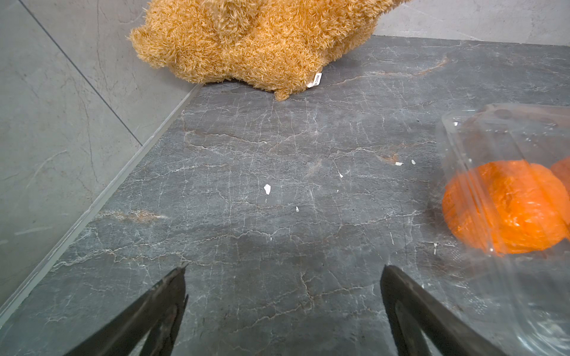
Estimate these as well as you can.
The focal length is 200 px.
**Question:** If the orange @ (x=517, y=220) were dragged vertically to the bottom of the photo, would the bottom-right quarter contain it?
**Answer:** Yes

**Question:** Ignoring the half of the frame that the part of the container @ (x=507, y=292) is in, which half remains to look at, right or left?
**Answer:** Left

